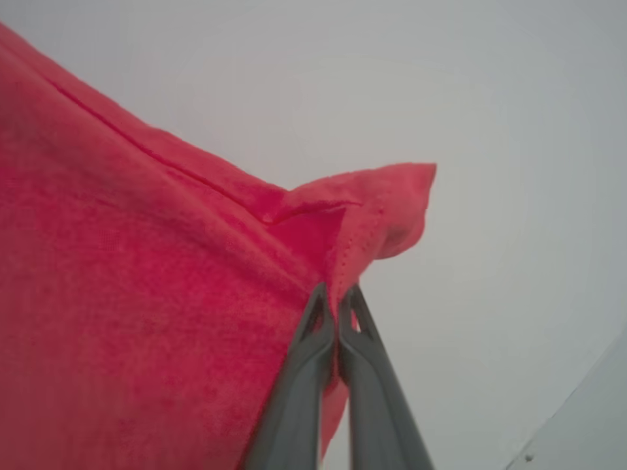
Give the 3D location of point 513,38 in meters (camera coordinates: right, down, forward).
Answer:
(0.189, -0.187, 0.292)

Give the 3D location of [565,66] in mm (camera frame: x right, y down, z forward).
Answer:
(245, -164, 296)

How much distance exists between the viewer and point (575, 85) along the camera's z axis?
300 mm

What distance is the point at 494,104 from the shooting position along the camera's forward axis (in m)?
0.306

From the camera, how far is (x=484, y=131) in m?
0.310

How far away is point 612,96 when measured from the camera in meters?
0.300

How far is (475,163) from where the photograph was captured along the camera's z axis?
0.315 metres

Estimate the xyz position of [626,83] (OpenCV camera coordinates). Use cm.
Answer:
(31.2, -15.2, 29.7)

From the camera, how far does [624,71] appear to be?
0.295m

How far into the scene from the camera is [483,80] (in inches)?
11.91

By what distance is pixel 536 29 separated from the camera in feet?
0.951

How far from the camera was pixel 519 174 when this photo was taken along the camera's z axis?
317 millimetres
